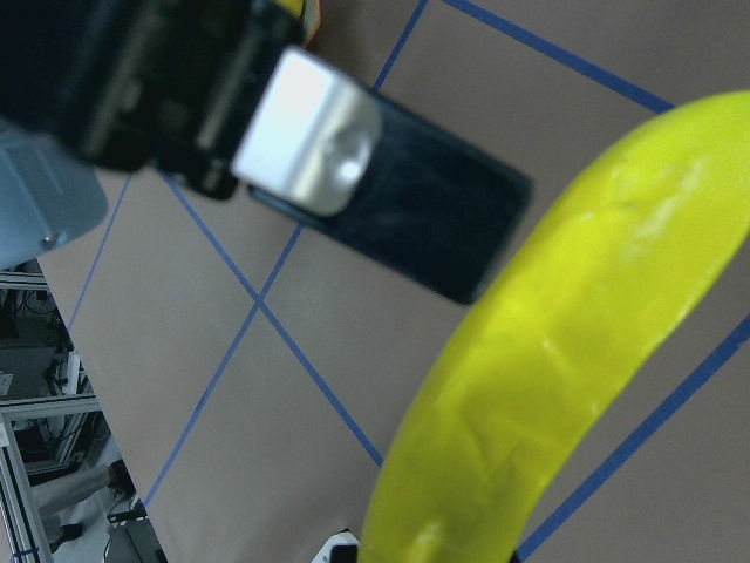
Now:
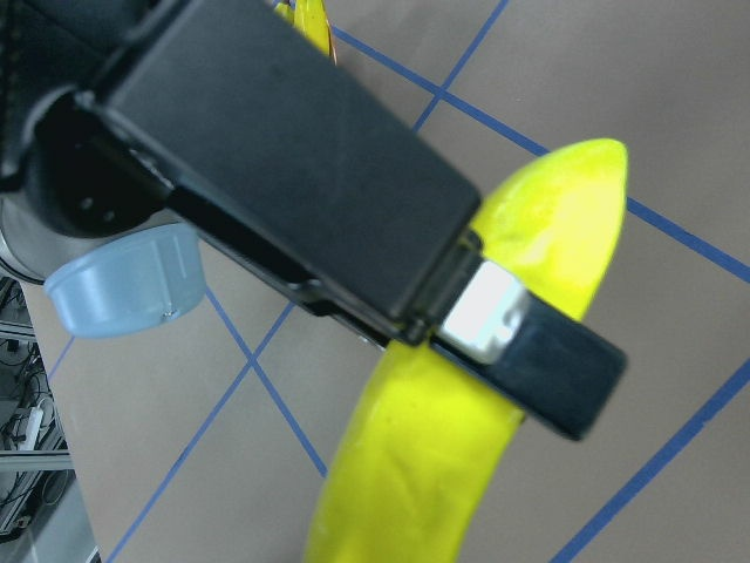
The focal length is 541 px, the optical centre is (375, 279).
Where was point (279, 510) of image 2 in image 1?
[300, 448]
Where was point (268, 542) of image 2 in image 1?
[293, 479]
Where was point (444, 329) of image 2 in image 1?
moved
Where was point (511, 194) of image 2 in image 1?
moved
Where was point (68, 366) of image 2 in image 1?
[84, 317]
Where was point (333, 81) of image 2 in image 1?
moved
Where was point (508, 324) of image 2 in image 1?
moved
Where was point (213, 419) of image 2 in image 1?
[228, 362]
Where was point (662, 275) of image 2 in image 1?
hidden
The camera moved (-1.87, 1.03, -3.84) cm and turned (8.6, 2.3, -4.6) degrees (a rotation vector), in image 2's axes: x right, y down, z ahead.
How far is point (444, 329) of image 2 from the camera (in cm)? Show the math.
Match in image 1: it moved, so can't triangulate
Estimated depth ≈ 9.1 cm
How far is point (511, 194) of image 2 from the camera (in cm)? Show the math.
Match in image 1: it moved, so can't triangulate
Estimated depth ≈ 11.4 cm
